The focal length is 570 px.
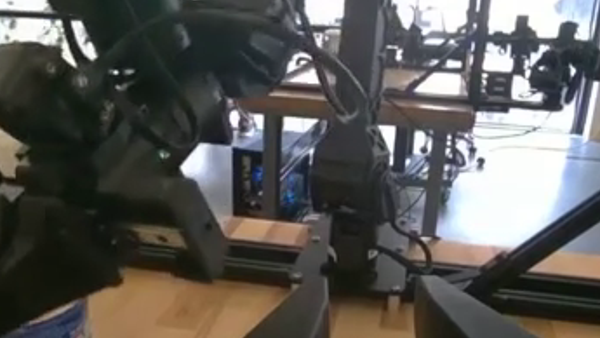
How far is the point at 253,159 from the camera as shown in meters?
2.61

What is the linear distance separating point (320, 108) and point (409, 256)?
1.30 m

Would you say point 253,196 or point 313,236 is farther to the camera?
point 253,196

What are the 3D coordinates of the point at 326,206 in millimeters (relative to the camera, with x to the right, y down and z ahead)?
(29, 41, 612)

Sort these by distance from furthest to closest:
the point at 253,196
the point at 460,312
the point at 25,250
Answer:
the point at 253,196
the point at 25,250
the point at 460,312

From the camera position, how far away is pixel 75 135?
0.28 m

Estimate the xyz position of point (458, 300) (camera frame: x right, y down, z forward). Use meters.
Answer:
(0.026, 0.022, 0.091)

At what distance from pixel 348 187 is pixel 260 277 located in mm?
159

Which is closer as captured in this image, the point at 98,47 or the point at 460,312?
the point at 460,312

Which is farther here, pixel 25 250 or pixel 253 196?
pixel 253 196

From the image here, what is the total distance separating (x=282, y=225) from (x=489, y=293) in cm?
30.6

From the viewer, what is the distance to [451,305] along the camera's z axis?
0.09 meters

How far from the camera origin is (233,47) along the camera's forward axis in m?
0.35

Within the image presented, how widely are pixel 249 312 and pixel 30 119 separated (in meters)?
0.37

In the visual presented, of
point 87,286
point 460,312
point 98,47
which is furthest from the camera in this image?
point 98,47

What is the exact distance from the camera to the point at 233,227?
780mm

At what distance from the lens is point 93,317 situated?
568 mm

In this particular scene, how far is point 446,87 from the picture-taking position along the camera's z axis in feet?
7.21

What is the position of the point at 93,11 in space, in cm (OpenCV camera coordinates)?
(-10.5, -8.0, 29.4)

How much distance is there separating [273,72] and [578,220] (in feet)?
1.18

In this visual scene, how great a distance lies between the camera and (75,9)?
0.971ft

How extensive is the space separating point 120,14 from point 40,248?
12.2 centimetres

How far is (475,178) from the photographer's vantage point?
3801 mm
